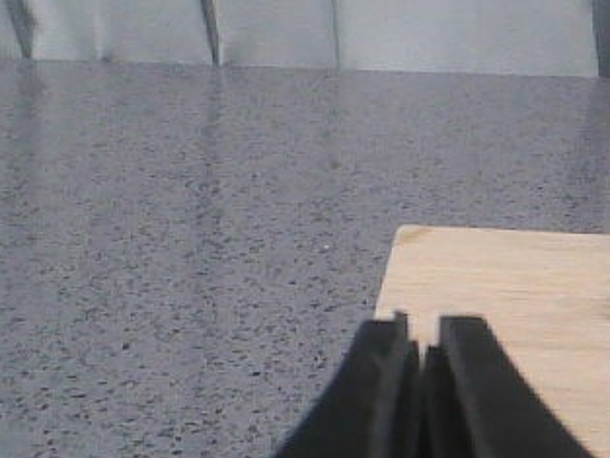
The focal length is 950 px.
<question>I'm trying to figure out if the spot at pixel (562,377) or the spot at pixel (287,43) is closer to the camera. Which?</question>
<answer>The spot at pixel (562,377) is nearer the lens.</answer>
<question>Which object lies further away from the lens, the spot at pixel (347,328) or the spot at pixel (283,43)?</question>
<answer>The spot at pixel (283,43).</answer>
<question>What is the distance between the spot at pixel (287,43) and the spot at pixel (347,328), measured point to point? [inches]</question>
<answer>Close to 15.4 inches.</answer>
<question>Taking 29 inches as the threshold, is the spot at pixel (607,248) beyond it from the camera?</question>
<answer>No</answer>
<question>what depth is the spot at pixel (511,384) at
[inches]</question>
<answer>Depth: 3.9 inches.</answer>
